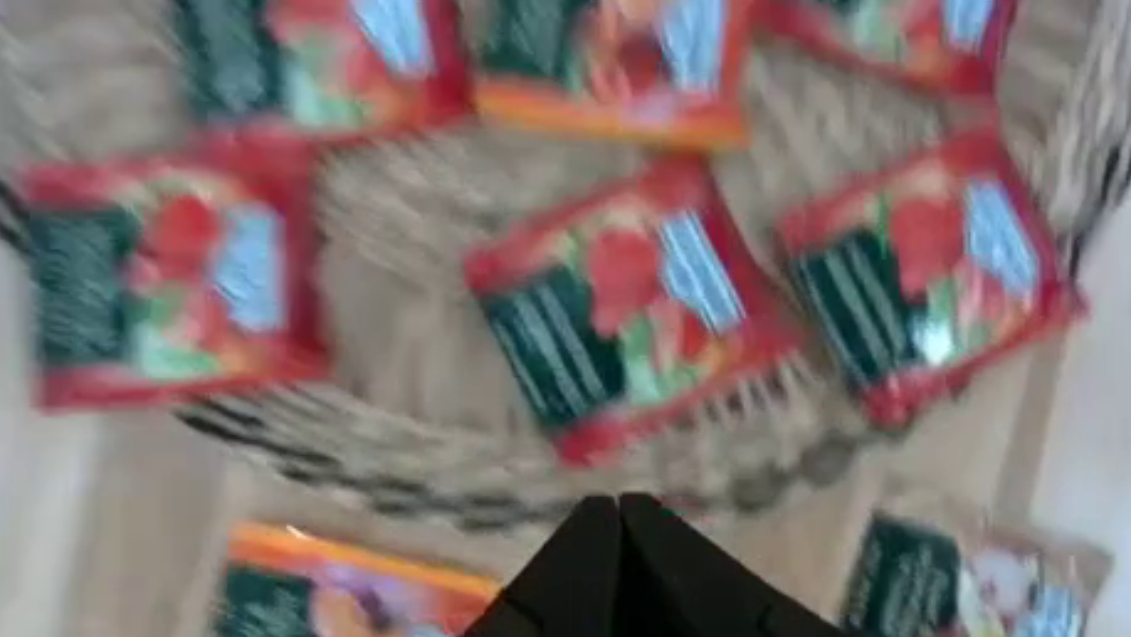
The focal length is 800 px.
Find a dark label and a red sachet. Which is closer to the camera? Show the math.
Dark label: at (85, 240), depth: about 20.7 cm
Red sachet: at (929, 277), depth: about 23.0 cm
Depths: 20.7 < 23.0
Answer: dark label
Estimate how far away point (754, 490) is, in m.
0.23
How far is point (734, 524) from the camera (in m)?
0.23
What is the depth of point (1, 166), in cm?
21.0
